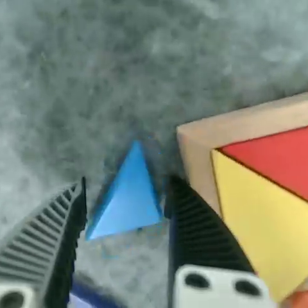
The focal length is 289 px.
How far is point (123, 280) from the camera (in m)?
0.13
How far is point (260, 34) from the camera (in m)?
0.10
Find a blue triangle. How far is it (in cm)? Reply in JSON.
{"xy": [127, 204], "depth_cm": 11.5}
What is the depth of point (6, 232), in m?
0.12
